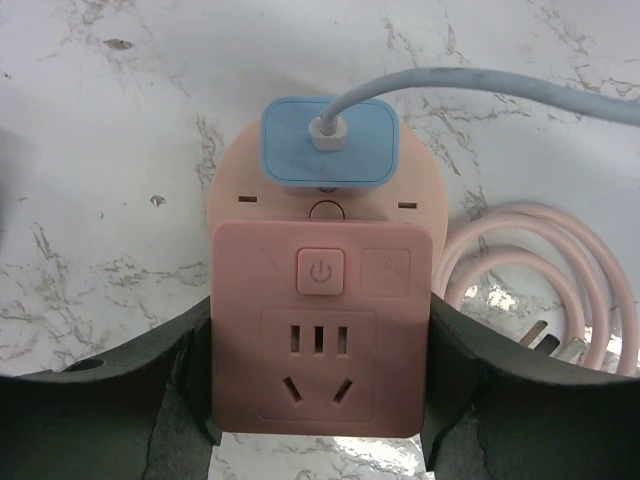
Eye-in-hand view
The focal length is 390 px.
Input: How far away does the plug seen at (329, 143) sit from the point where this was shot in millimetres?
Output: 115 millimeters.
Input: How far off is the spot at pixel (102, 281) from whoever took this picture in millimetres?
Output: 184 millimeters.
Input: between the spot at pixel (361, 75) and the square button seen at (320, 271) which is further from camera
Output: The spot at pixel (361, 75).
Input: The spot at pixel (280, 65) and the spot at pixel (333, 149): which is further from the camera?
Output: The spot at pixel (280, 65).
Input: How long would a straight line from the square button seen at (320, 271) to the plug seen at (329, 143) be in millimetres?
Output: 39 millimeters.
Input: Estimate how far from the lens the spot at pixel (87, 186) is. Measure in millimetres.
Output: 186 millimeters.
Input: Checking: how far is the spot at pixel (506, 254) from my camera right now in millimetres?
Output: 205 millimeters.
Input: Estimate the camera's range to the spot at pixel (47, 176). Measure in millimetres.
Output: 185 millimeters.
